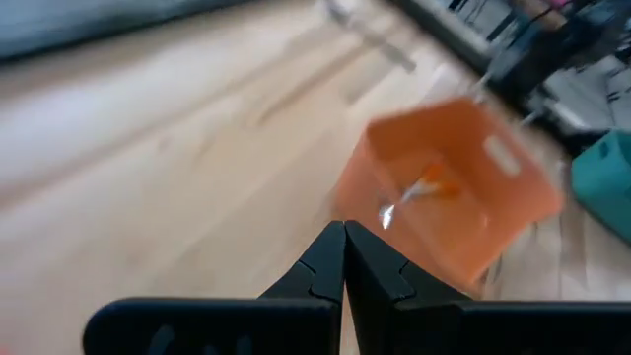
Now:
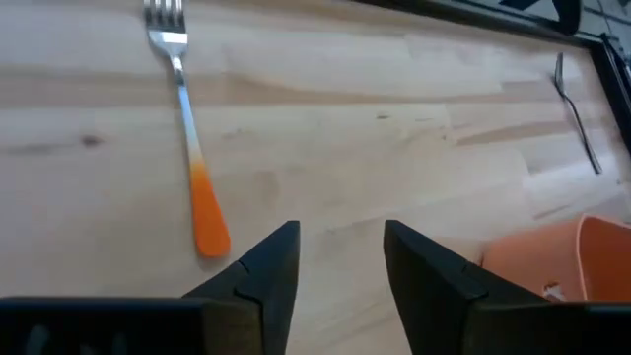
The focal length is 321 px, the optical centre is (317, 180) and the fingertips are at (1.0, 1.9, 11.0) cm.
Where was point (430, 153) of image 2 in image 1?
[235, 145]
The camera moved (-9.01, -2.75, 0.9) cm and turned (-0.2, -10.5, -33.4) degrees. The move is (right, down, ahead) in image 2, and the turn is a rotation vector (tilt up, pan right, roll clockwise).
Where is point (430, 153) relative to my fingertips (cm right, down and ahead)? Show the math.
Same point in image 1: (235, 145)
Lens distortion: small
Corrected for the turn = (235, 145) rotated by (0.2, 10.5, 33.4) degrees = (324, 123)
Shift in x = 324 − 430 = -106 px
Pixels from centre = 324 − 317 = 7 px
Depth = (focal length × move right − pixels from centre × move ahead) ÷ shift = (321 × (-9.01) − 7 × 0.9) ÷ (-106) = (-2892.21 − 6.3) ÷ (-106) = -2898.51 ÷ (-106) = 27.3 cm
Right of the camera = (x − centre x) × depth ÷ focal length = (430 − 317) × 27.3 ÷ 321 = 9.6 cm
Down from the camera = (y − centre y) × depth ÷ focal length = (153 − 180) × 27.3 ÷ 321 = -2.3 cm
From the fingertips = (right, down, depth) − fingertips = (9.6, -2.3, 27.3) − (1.0, 1.9, 11.0) = (8.6, -4.2, 16.3) cm
Between the fingers? no
